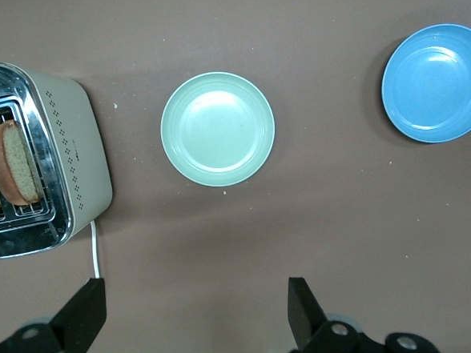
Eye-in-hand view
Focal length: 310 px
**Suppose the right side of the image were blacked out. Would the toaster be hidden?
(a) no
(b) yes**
a

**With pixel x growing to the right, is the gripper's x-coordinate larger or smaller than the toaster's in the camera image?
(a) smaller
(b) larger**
b

